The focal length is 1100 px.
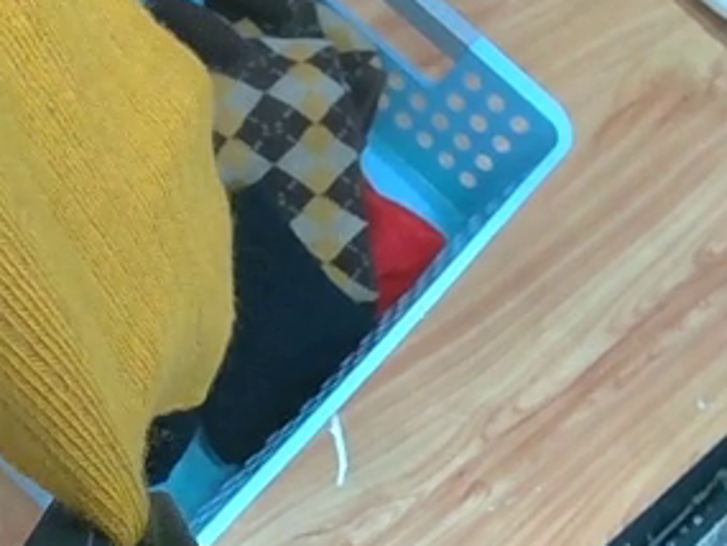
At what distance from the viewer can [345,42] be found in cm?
54.6

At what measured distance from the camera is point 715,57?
725 mm

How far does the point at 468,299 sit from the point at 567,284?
60 mm

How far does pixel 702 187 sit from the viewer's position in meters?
0.674

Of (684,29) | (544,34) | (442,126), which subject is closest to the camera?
(442,126)

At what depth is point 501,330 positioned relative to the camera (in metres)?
0.577

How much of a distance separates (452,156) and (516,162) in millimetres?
35

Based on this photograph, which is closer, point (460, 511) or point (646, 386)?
point (460, 511)

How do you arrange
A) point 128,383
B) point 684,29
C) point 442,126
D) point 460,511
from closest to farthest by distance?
point 128,383, point 460,511, point 442,126, point 684,29

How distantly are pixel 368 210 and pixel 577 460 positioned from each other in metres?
0.169

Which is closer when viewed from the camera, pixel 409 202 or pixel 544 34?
pixel 409 202

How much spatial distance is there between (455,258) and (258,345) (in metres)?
0.093

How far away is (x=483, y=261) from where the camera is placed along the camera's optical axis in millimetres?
591

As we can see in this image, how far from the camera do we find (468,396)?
55.2cm

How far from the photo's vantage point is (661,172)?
0.667 m

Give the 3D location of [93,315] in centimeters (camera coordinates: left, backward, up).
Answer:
(2.8, -11.0, -0.4)

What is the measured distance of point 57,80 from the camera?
0.117 meters

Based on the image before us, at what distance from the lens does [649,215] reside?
650 mm

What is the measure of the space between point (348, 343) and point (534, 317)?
164 mm

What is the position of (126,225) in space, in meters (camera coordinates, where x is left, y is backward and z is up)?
(0.027, -0.125, 0.006)

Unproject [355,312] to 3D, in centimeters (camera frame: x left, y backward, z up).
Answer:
(0.5, -44.8, -1.6)

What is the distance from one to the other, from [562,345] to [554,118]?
121 millimetres
